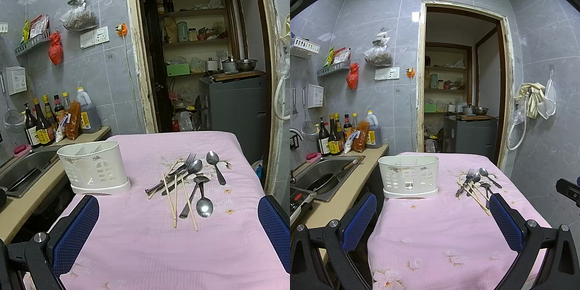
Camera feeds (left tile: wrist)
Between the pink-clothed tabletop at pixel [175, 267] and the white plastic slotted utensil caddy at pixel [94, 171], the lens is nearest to the pink-clothed tabletop.
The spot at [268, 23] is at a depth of 66.0cm.
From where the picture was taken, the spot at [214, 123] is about 127.4cm away.
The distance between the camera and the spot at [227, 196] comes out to 37.2cm.
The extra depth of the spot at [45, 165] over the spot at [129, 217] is 45.7cm.
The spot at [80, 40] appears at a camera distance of 88.6cm.
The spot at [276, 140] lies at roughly 87.7cm from the camera.
